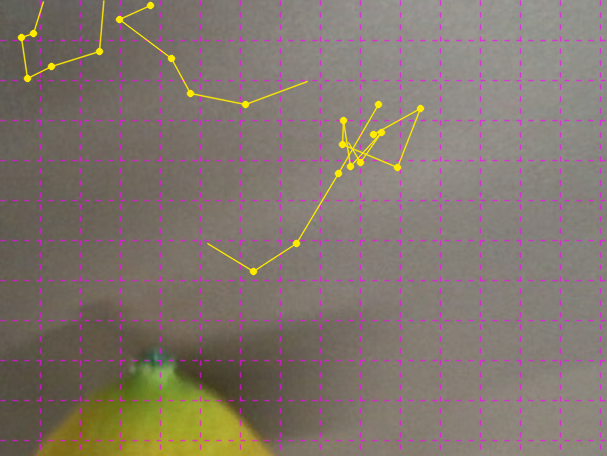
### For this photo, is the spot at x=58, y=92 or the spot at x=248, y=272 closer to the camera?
The spot at x=58, y=92 is closer.

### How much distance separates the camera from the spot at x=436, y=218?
Estimated at 17.5 centimeters.

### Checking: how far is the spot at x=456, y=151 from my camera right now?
It's about 16.9 centimeters away.

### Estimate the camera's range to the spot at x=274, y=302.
The spot at x=274, y=302 sits about 17.7 centimeters away.

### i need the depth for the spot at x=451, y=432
Looks like 20.5 centimeters.

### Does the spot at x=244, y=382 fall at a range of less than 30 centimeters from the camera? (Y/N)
Y

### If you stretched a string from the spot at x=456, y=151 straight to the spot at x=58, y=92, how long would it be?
That's roughly 8.8 centimeters.

